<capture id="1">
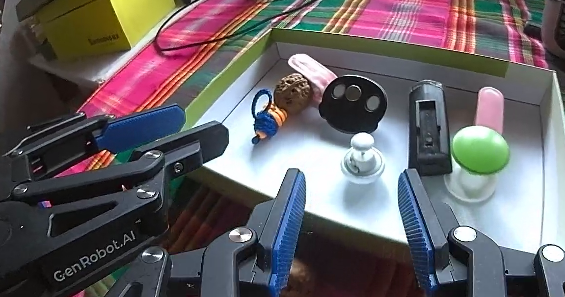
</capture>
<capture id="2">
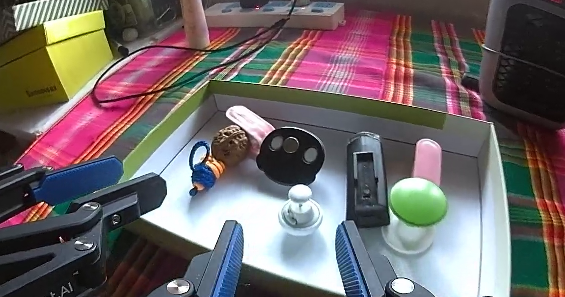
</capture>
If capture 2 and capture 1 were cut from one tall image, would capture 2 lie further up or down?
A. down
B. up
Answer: B
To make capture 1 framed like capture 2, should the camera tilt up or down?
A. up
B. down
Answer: A
